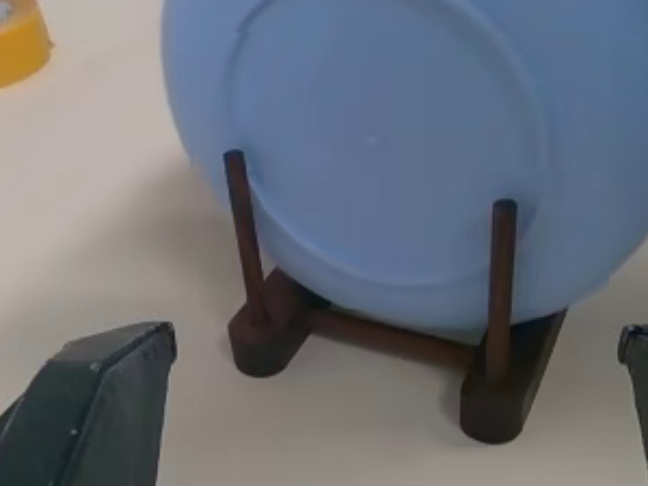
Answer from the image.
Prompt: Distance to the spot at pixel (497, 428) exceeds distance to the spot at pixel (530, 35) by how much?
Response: approx. 6.6 cm

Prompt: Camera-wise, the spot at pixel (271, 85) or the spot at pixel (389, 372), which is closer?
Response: the spot at pixel (271, 85)

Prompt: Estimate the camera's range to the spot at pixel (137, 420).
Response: approx. 8.5 cm

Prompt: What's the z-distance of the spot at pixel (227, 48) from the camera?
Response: approx. 26.1 cm

